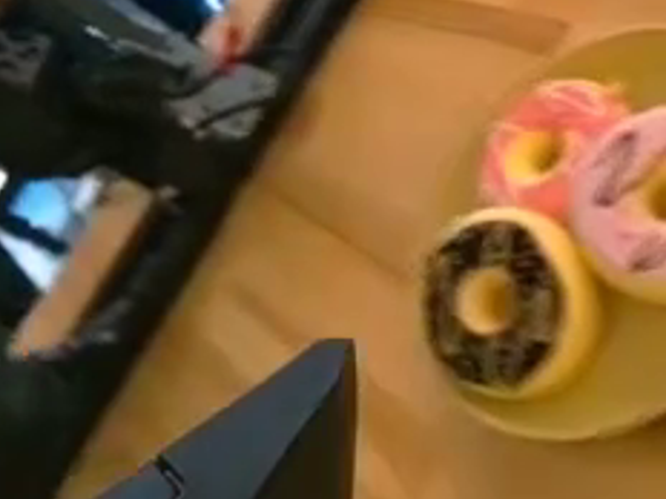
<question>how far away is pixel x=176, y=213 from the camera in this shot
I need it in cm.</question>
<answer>66.5 centimeters</answer>
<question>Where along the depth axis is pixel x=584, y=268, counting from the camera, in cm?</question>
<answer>38.0 centimeters</answer>
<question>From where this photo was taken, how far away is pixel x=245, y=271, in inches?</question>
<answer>24.4 inches</answer>
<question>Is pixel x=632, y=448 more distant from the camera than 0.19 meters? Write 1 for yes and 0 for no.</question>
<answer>1</answer>
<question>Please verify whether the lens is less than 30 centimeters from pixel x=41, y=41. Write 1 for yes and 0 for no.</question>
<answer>0</answer>
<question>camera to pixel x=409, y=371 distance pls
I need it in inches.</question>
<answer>18.8 inches</answer>
